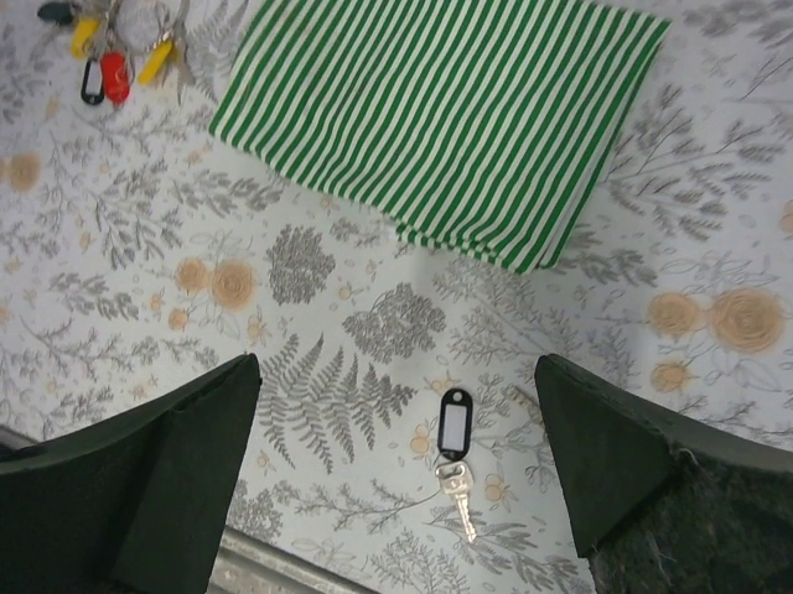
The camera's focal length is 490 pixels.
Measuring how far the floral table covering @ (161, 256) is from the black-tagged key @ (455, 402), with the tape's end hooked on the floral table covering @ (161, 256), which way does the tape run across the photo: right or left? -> right
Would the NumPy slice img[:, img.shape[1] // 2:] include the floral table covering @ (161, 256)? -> no
